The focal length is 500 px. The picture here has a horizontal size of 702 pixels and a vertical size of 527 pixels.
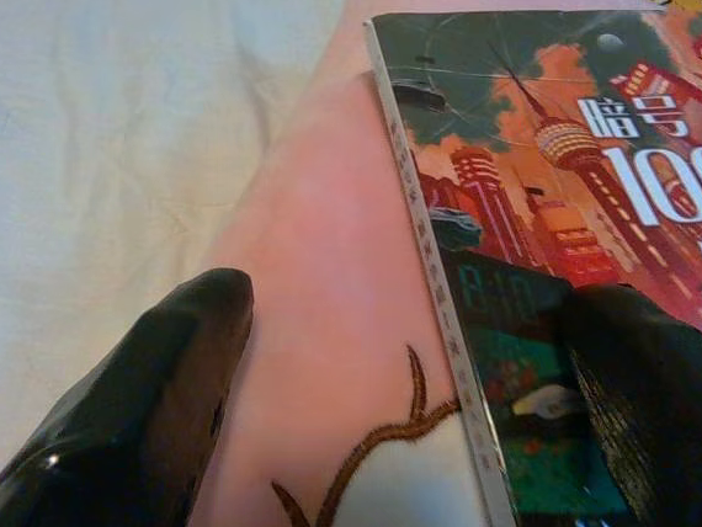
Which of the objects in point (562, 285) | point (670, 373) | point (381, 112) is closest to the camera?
point (670, 373)

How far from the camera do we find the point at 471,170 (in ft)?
0.413

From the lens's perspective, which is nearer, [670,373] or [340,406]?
[670,373]

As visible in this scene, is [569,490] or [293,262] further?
[293,262]

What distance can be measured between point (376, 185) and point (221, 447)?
78 millimetres

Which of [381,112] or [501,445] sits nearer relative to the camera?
[501,445]

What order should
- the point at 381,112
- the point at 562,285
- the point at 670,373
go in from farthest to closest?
the point at 381,112, the point at 562,285, the point at 670,373

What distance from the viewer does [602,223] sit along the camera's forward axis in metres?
0.121

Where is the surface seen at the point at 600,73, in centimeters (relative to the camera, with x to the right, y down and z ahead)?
(7.8, -6.0, 15.3)

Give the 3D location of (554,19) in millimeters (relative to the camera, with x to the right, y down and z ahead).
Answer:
(69, -83, 166)

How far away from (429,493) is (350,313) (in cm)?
4.1

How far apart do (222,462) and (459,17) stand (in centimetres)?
15.0

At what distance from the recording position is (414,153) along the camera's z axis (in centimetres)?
12.7

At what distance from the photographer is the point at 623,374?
0.075 meters

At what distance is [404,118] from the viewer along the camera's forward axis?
0.135 metres

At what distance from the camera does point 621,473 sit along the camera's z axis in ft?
0.247

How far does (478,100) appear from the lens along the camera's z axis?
142 millimetres

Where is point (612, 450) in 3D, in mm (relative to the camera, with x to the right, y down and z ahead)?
(41, 29, 78)

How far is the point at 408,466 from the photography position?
0.325 feet

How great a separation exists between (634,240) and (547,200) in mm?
23

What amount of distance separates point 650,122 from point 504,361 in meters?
0.094

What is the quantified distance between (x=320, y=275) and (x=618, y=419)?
7.1cm

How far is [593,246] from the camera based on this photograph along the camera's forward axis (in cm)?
11.7
